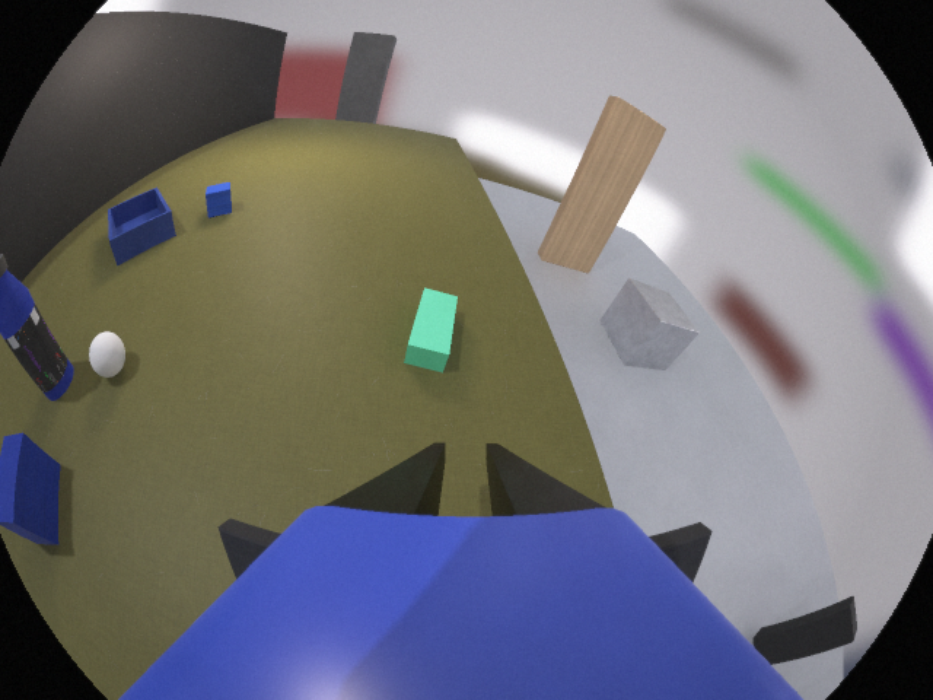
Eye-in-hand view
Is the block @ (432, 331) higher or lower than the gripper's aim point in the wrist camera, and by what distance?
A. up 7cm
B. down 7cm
A
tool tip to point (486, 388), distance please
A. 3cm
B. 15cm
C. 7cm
B
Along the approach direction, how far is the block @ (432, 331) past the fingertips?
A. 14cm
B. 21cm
A
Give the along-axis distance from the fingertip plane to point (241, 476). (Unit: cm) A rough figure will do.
2cm
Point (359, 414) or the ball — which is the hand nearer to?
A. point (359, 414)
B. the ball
A
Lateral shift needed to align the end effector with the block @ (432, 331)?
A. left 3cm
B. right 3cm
A
